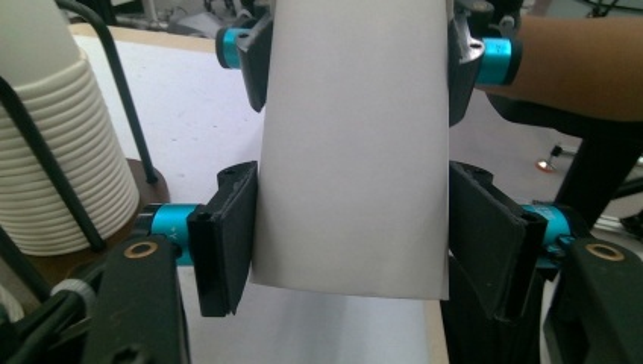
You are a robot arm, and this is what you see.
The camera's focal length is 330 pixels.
Of pixel x=617, y=135 and pixel x=40, y=184, the one in front from the camera's view is pixel x=40, y=184.
Pixel x=631, y=167 and pixel x=85, y=288 differ in depth, and the closer of them is pixel x=85, y=288.
Of pixel x=134, y=343 and pixel x=442, y=263, the lower depth value goes to pixel x=134, y=343.
In the real scene, pixel x=617, y=135 and pixel x=442, y=263 are separated by 0.346 m, point to point.
From the lens, pixel x=434, y=173 is about 0.097 m away.
The actual distance between pixel x=434, y=173 and pixel x=631, y=167 is close to 0.390 m.
